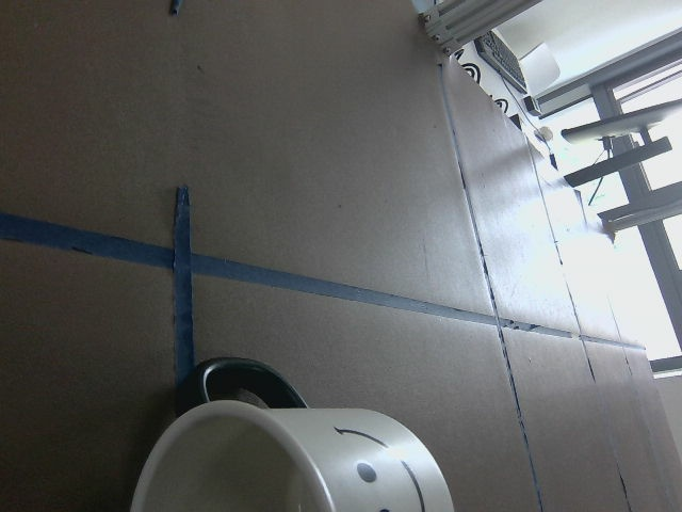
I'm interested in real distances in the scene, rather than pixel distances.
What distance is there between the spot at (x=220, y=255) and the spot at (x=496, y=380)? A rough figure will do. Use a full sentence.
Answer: A straight line from the spot at (x=220, y=255) to the spot at (x=496, y=380) would be 345mm long.
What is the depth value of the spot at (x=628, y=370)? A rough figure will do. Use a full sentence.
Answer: The spot at (x=628, y=370) is at a depth of 1086mm.
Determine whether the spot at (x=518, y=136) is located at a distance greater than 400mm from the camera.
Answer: yes
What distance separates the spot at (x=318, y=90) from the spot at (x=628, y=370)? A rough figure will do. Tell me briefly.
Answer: Straight-line distance, the spot at (x=318, y=90) to the spot at (x=628, y=370): 1030mm.
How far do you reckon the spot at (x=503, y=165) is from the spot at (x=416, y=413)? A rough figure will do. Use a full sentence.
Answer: As the crow flies, the spot at (x=503, y=165) to the spot at (x=416, y=413) is 510mm.
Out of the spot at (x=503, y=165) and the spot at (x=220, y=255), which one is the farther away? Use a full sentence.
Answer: Between the spot at (x=503, y=165) and the spot at (x=220, y=255), the more distant from the lens is the spot at (x=503, y=165).
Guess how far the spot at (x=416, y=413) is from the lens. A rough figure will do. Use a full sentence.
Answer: Seen from the camera, the spot at (x=416, y=413) lies at a depth of 358mm.
